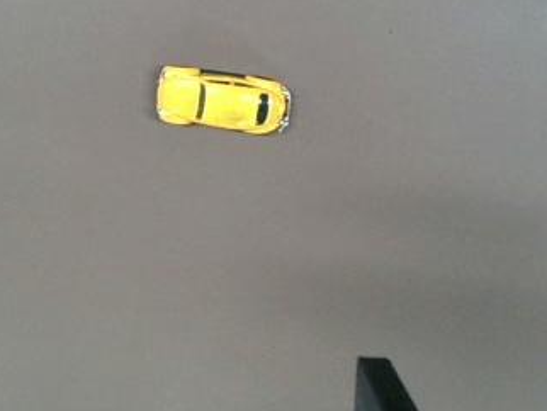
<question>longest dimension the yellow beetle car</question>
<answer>109 mm</answer>
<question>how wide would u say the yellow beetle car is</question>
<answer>44 mm</answer>
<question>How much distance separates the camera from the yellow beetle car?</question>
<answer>525 mm</answer>
